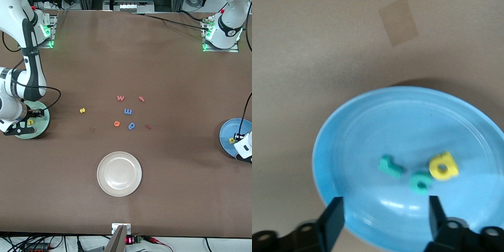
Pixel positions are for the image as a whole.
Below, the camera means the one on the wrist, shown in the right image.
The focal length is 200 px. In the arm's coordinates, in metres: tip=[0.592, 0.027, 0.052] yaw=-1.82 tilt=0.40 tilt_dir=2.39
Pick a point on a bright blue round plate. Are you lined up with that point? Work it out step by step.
Bright blue round plate: pixel (482, 131)
Where the gripper would land: (398, 170)
Error right in the picture ≈ 0.074 m
Error up in the picture ≈ 0.050 m
Picture right, in the arm's axes = (cos(yaw), sin(yaw)) = (cos(-1.82), sin(-1.82)) = (-0.247, -0.969)
Picture up, in the arm's axes = (-sin(yaw), cos(yaw)) = (0.969, -0.247)
Move = error right × picture right + error up × picture up = 0.074 × (-0.247, -0.969) + 0.050 × (0.969, -0.247) = (0.030, -0.084) m
New position = tip + move = (0.592, 0.027) + (0.030, -0.084) = (0.622, -0.057) m
Distance to move = √(0.030² + (-0.084)²) = 0.089 m
Lined up (within 0.02 m)? 0.089 ≥ 0.02, so no
